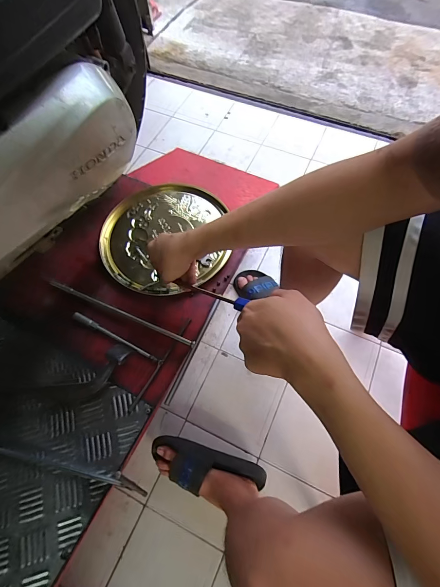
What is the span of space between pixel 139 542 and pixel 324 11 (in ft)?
8.549

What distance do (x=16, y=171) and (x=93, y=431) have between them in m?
0.373

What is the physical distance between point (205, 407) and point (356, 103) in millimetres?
1422

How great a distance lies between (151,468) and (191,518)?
0.140m

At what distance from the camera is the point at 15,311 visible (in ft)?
1.828

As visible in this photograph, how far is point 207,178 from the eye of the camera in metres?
1.044

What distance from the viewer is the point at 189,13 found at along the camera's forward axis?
1733mm

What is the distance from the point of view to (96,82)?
1.113 ft

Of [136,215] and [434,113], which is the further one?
[434,113]

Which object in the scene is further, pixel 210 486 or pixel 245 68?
pixel 245 68

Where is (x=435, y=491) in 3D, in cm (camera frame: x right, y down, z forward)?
(14.4, 13.2, 20.4)

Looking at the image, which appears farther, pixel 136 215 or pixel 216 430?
pixel 216 430

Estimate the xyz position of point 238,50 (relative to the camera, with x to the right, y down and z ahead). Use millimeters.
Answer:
(95, -1235, 1553)

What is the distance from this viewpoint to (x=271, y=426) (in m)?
0.785

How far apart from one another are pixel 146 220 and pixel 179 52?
1.416 metres

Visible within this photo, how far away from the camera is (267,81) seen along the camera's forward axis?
1447 mm

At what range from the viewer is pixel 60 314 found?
1.822ft

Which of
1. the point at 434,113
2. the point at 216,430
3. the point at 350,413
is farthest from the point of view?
the point at 434,113

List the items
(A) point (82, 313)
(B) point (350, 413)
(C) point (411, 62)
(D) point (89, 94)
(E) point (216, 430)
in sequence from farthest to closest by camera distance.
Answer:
(C) point (411, 62)
(E) point (216, 430)
(A) point (82, 313)
(D) point (89, 94)
(B) point (350, 413)

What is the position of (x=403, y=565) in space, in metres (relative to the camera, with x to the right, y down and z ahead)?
(0.130, 0.193, 0.217)

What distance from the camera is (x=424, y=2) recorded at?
6.244 ft

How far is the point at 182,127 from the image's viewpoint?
4.044ft

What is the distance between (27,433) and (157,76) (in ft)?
5.095
